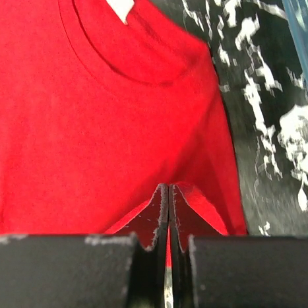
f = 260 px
Given point (127, 119) and point (21, 111), return the one farther from the camera.
point (21, 111)

Estimate how far from the lens point (43, 119) is. I need it in m.
0.302 m

How far into the scene is point (57, 84), counting from the camera, in m?
0.281 m

Could you check if point (238, 30) is closer to the camera than 0.1 m? Write 1 for yes and 0 for no.
0

Estimate the distance from the camera to point (247, 37). I need it in m.
0.194 m

Depth to point (215, 116), please. I need it in m.
0.219 m

